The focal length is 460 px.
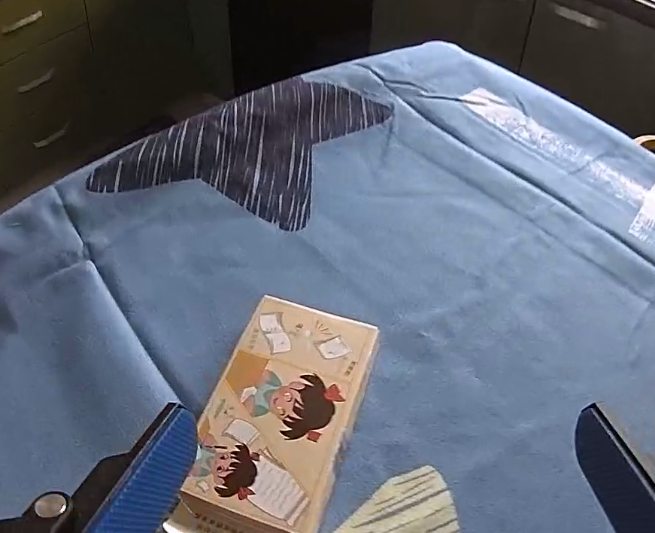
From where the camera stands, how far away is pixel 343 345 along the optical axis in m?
0.199

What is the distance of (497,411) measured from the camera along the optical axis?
0.621 feet

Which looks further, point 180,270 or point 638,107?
point 638,107

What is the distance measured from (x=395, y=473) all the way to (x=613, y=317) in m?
0.152

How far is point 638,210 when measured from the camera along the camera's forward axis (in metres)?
0.290

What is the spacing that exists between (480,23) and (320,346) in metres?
0.904

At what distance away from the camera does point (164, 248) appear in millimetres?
256

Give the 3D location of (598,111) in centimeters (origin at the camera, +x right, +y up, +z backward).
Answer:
(52.6, 31.5, -76.7)

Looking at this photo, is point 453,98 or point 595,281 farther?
point 453,98

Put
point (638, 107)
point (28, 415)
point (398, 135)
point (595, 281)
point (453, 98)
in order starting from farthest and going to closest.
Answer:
1. point (638, 107)
2. point (453, 98)
3. point (398, 135)
4. point (595, 281)
5. point (28, 415)

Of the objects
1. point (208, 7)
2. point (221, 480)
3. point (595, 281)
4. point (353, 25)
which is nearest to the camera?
point (221, 480)

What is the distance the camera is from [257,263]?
252 mm

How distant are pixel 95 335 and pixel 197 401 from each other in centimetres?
7.0

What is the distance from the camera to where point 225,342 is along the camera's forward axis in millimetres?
217

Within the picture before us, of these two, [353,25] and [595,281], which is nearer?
[595,281]

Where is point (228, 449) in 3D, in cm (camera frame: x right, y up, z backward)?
(-3.9, -6.9, -16.5)

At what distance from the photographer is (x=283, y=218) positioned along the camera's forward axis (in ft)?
0.903

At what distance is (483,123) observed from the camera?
0.352m

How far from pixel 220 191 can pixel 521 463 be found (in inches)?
9.05

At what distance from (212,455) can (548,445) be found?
0.142 metres

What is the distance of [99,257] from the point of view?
0.249 m

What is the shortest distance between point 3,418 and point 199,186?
183mm

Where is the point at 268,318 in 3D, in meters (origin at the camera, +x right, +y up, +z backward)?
(-0.027, -0.023, -0.209)
